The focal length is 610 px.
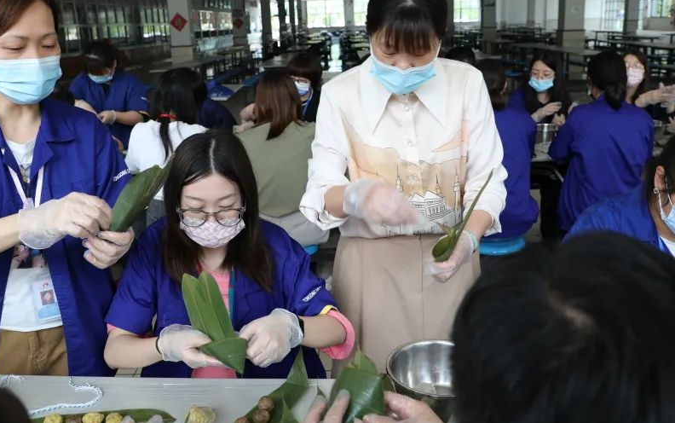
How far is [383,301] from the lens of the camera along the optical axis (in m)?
1.58

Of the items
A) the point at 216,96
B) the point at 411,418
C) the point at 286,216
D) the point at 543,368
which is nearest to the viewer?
the point at 543,368

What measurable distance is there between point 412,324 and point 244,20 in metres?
13.8

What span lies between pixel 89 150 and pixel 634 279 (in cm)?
127

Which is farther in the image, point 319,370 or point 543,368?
point 319,370

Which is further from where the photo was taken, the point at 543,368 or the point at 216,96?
the point at 216,96

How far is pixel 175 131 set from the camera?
10.0 feet

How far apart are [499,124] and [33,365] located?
7.78ft

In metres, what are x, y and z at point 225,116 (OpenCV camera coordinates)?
(-0.80, -0.68, 4.31)

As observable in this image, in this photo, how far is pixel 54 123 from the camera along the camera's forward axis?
141cm

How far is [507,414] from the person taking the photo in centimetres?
52

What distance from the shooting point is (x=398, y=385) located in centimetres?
107

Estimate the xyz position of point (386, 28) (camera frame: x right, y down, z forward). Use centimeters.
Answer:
(12, -44, 146)

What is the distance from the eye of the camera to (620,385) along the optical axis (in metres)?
0.47

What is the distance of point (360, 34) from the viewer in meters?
26.6

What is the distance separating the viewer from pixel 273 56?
50.4ft

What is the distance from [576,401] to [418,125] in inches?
45.0

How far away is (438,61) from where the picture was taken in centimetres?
159

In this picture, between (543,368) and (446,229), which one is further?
(446,229)

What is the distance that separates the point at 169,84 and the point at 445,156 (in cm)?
211

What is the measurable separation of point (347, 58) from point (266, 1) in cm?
527

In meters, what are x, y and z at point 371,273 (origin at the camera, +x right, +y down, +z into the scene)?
(0.09, 0.16, 1.58)

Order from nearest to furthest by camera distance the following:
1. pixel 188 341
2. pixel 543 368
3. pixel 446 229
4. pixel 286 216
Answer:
1. pixel 543 368
2. pixel 188 341
3. pixel 446 229
4. pixel 286 216
